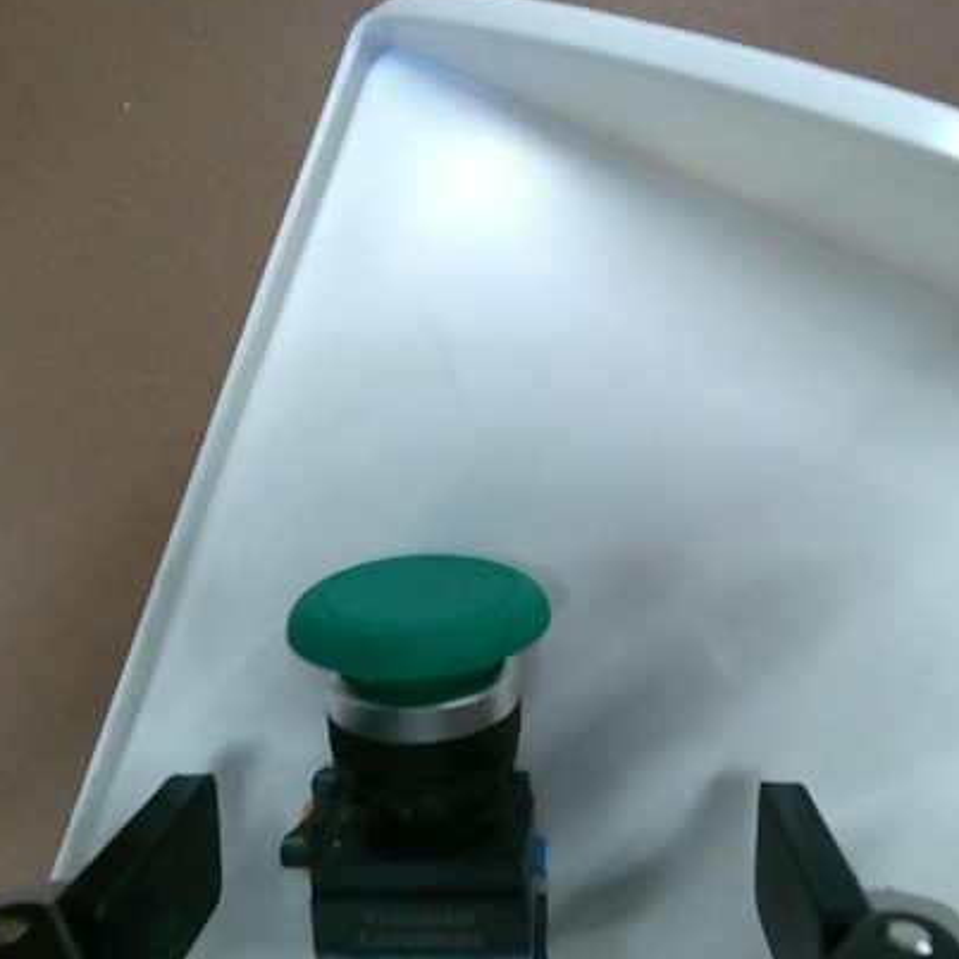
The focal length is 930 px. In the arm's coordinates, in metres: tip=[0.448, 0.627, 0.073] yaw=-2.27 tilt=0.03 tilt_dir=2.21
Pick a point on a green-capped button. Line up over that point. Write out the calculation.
Green-capped button: at (423, 814)
Going straight down, the gripper lands at: (496, 804)
Offset right in the picture: about -0.010 m
Offset up in the picture: about 0.006 m
Picture right, in the arm's axes = (cos(yaw), sin(yaw)) = (cos(-2.27), sin(-2.27)) = (-0.644, -0.765)
Picture up, in the arm's axes = (-sin(yaw), cos(yaw)) = (0.765, -0.644)
Move = offset right * picture right + offset up * picture up = -0.010 * (-0.644, -0.765) + 0.006 * (0.765, -0.644) = (0.011, 0.004) m
New position = tip + move = (0.448, 0.627) + (0.011, 0.004) = (0.459, 0.631) m
Length of the move = sqrt(0.011^2 + 0.004^2) = 0.012 m
Lined up to begin with (within 0.02 m)? 0.012 < 0.02, so yes
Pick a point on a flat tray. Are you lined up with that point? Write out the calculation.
Flat tray: at (790, 442)
Going straight down, the gripper lands at: (496, 804)
Offset right in the picture: about 0.057 m
Offset up in the picture: about 0.061 m
Picture right, in the arm's axes = (cos(yaw), sin(yaw)) = (cos(-2.27), sin(-2.27)) = (-0.644, -0.765)
Picture up, in the arm's axes = (-sin(yaw), cos(yaw)) = (0.765, -0.644)
Move = offset right * picture right + offset up * picture up = 0.057 * (-0.644, -0.765) + 0.061 * (0.765, -0.644) = (0.010, -0.083) m
New position = tip + move = (0.448, 0.627) + (0.010, -0.083) = (0.458, 0.544) m
Length of the move = sqrt(0.010^2 + (-0.083)^2) = 0.084 m
Lined up (within 0.02 m)? 0.084 >= 0.02, so no
